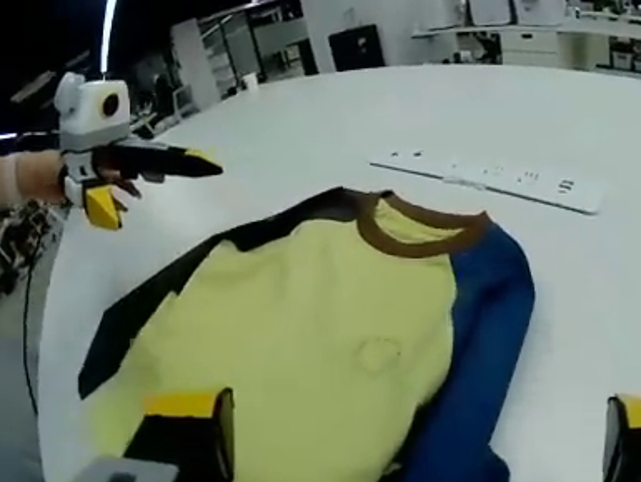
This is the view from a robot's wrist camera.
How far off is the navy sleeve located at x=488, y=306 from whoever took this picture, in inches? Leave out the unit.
7.7
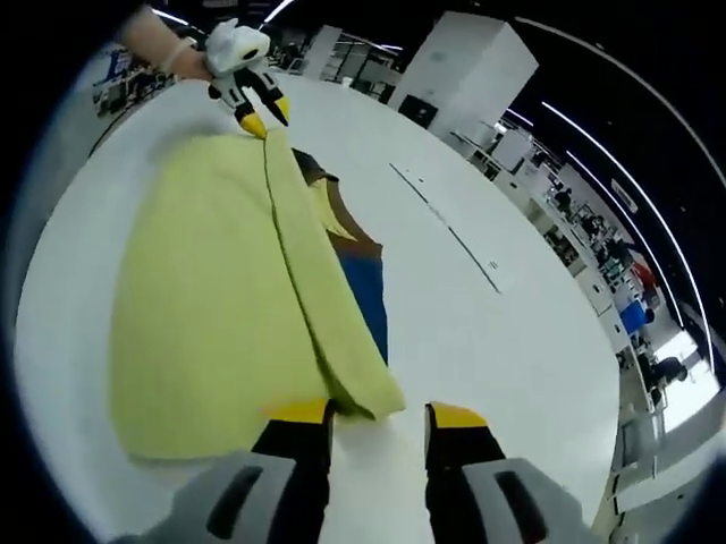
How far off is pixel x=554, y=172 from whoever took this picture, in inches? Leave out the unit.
156.0
